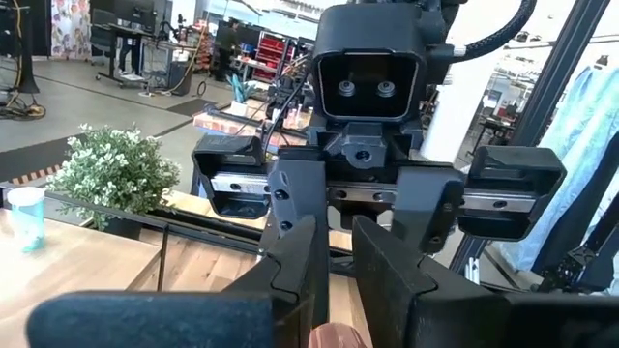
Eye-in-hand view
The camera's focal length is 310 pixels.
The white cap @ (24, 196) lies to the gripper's left.
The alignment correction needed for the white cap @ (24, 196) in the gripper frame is 29cm left and 7cm down.
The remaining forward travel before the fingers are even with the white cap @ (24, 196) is 18cm.
